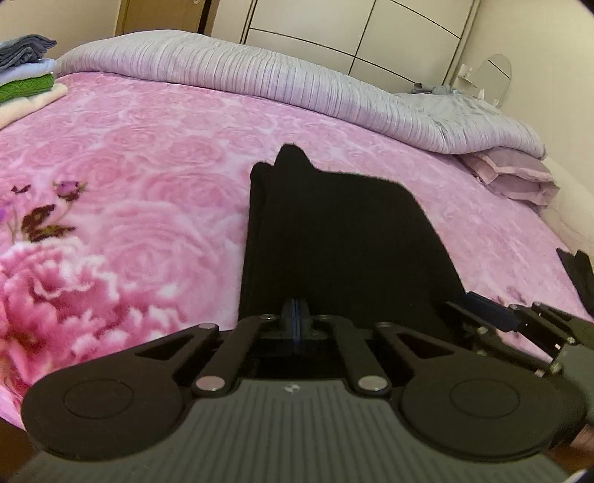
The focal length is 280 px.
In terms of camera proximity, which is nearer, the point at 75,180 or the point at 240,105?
the point at 75,180

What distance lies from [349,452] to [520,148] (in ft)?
3.987

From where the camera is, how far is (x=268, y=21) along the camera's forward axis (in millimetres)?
1599

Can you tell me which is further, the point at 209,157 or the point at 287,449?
the point at 209,157

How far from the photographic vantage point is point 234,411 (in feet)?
0.162

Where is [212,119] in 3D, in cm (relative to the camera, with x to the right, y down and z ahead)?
(-15.7, -23.6, 50.6)

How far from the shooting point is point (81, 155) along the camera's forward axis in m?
0.274

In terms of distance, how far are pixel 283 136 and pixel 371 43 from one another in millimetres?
1882

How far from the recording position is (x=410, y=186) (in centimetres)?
53.9

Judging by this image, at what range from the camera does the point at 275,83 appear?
2.255ft

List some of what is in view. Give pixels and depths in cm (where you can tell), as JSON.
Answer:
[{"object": "rolled lilac quilt", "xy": [281, 85], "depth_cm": 69.2}, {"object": "folded pink cloth", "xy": [516, 178], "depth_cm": 78.7}, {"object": "folded black garment", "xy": [341, 238]}]

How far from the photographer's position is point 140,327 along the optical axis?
14.9 centimetres

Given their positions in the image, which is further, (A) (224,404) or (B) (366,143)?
(B) (366,143)

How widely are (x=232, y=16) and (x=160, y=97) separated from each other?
1652mm

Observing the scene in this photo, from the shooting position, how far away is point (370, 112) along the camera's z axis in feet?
2.426

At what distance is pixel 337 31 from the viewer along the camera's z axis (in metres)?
1.660

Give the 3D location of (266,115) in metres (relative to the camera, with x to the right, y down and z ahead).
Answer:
(-0.058, -0.279, 0.598)

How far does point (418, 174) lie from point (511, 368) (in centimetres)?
64.5
